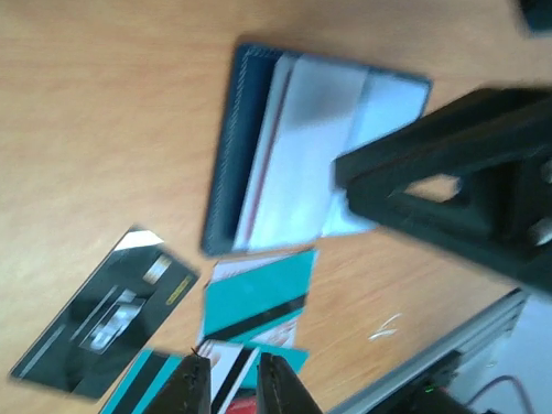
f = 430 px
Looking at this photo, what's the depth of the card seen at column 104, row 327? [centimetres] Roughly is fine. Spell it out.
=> Twenty centimetres.
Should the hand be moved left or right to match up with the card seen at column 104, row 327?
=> Left.
